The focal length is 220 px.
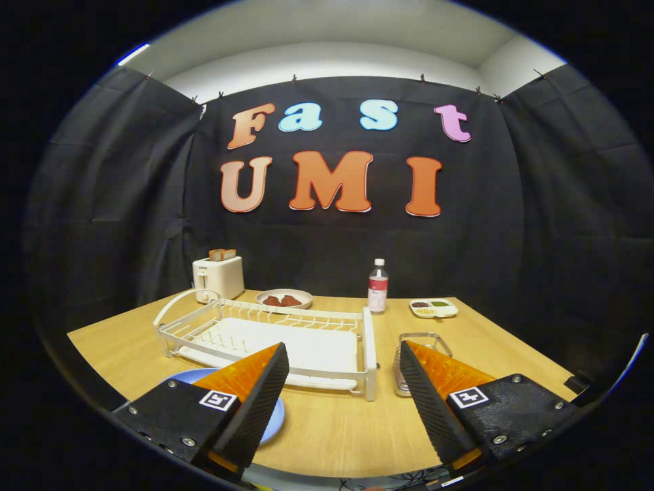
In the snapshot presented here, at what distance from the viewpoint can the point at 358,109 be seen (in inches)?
35.11

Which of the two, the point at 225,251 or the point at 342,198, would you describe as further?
the point at 342,198

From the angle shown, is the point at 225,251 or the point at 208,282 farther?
the point at 225,251

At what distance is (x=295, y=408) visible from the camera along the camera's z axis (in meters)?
0.242

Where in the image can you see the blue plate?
(273,417)

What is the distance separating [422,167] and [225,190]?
92.7 cm

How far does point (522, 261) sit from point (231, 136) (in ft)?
5.443

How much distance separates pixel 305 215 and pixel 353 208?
0.206 m

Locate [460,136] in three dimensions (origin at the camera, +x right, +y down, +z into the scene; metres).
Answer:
(0.635, -0.628, 0.822)

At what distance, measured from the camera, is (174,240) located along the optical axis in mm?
956

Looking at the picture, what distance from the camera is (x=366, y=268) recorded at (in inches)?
35.37

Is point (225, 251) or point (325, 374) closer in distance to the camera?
point (325, 374)

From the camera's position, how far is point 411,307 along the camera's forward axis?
0.674 m

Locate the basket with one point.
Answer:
[415, 339]

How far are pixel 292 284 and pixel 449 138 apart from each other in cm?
107.2

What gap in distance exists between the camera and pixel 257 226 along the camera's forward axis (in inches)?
38.46

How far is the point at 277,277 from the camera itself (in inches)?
38.00

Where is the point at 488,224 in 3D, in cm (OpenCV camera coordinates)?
(71.8, -12.0, 80.4)

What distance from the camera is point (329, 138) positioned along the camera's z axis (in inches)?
36.03
